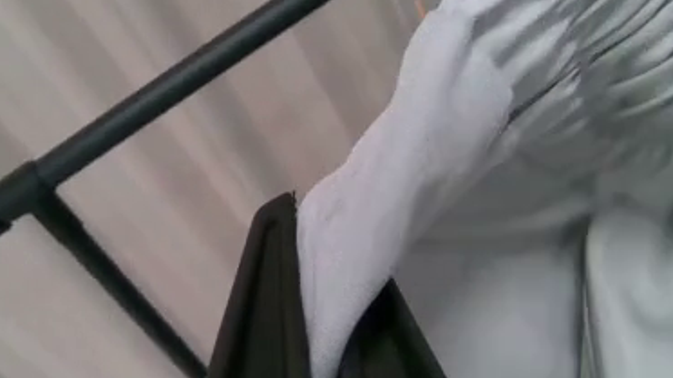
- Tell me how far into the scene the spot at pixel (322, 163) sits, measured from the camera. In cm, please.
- Roughly 129.2 cm.
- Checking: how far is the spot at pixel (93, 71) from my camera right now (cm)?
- Roughly 100.2 cm.
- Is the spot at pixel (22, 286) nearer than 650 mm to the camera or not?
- No.
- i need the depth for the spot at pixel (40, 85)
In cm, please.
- Roughly 97.2 cm.
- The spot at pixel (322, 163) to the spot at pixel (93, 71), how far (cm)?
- Roughly 51.5 cm.
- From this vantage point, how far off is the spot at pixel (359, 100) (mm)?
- Roughly 1264 mm.
